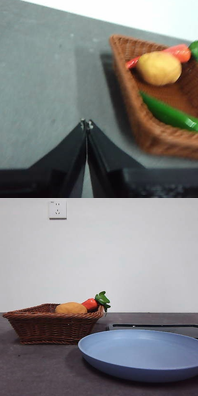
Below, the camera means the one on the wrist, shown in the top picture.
Give the horizontal offset in the image from the fingertips to the pepper located at <179, 117>. (Unit: cm)
Right by 13.6 cm
Give the horizontal offset in the image from the fingertips to the wicker basket located at <155, 137>. (Unit: cm)
Right by 8.0 cm
Give the horizontal offset in the image from the fingertips to the potato located at <159, 67>. (Unit: cm)
Right by 13.6 cm
Give the horizontal offset in the image from the fingertips to the carrot located at <179, 53>. (Unit: cm)
Right by 19.6 cm
How far is the carrot located at <179, 53> beyond where the jaws currently end, along the gripper axis? (Unit: cm)
Approx. 34.2 cm
Tool tip moves 20 cm along its heading. Still short of the potato located at <159, 67> afterwards? Return a boolean.
True
